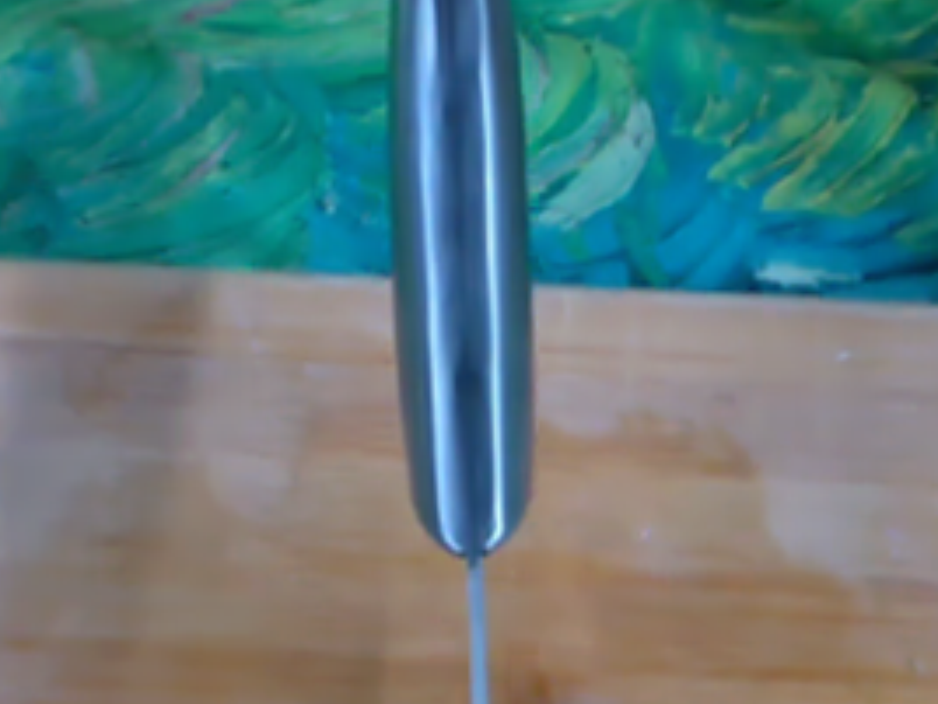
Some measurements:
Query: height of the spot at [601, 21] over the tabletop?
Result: Its height is 0.0 centimetres.
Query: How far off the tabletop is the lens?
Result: The camera is at 33.1 centimetres.
